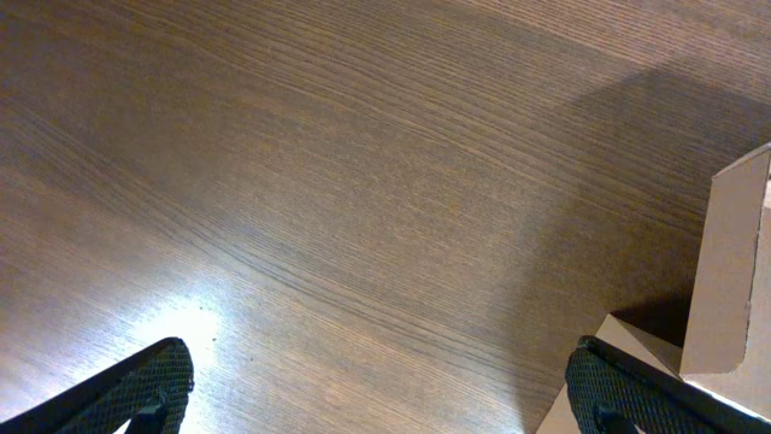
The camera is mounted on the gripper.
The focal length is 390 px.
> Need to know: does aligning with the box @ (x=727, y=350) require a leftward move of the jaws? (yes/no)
no
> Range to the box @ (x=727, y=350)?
0.188 m
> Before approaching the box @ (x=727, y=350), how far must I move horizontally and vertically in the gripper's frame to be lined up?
0.166 m right; 0.068 m down
